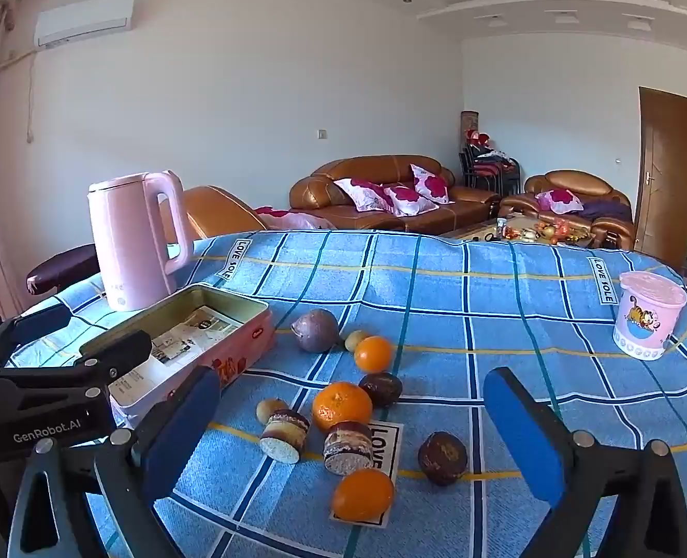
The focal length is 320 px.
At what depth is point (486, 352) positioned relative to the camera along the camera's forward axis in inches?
12.35

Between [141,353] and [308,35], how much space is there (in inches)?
124.19

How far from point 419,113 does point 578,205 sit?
2137 millimetres

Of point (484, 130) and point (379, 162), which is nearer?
point (379, 162)

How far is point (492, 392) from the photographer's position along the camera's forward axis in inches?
3.99

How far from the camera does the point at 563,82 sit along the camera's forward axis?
2.726 meters

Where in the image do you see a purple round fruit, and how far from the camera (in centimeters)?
(315, 331), 32.0 centimeters

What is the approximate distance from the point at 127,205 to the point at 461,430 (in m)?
0.522

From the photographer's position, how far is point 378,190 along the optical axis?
2516 millimetres

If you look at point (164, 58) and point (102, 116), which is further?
point (164, 58)

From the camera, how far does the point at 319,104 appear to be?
8.580 ft

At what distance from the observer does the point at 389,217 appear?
7.449ft

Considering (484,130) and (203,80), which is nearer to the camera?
(203,80)

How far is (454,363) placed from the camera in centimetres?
30.4

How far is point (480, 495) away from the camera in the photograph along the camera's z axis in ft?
0.543

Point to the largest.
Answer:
[341,406]

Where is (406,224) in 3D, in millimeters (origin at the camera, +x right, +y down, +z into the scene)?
(473, -409, 2352)

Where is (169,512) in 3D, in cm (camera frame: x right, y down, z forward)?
(-12.4, 16.4, 15.3)

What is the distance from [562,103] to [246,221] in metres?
4.058
